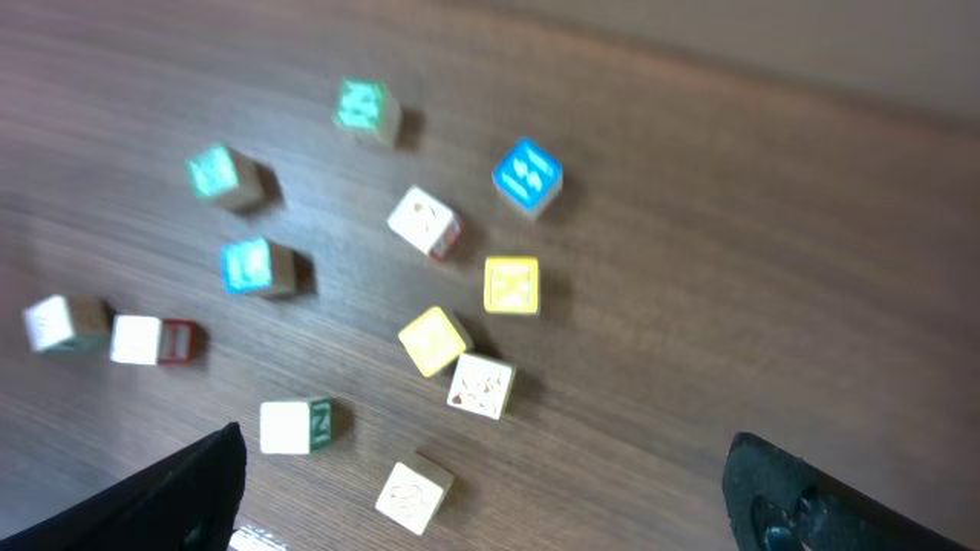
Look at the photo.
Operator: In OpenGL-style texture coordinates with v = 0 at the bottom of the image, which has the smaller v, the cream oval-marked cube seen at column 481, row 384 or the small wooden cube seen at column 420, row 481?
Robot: The small wooden cube
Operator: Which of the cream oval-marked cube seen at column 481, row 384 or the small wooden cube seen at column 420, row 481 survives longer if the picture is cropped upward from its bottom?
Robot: The cream oval-marked cube
